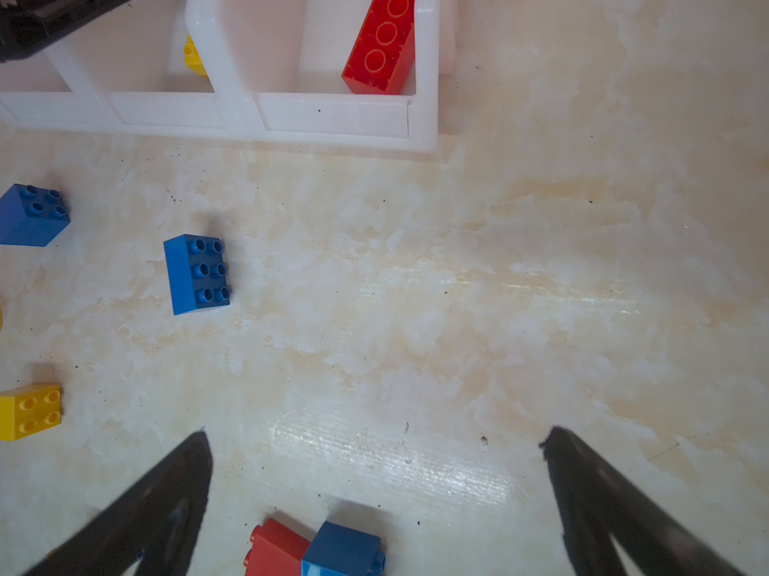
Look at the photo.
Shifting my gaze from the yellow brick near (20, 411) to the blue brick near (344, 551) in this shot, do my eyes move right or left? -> right
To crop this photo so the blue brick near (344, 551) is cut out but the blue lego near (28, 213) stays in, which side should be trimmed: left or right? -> right
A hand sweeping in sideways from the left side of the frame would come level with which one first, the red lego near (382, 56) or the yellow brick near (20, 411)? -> the yellow brick
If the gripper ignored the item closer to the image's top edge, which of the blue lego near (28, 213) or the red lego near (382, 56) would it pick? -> the blue lego
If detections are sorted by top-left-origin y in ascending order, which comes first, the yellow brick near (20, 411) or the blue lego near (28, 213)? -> the blue lego
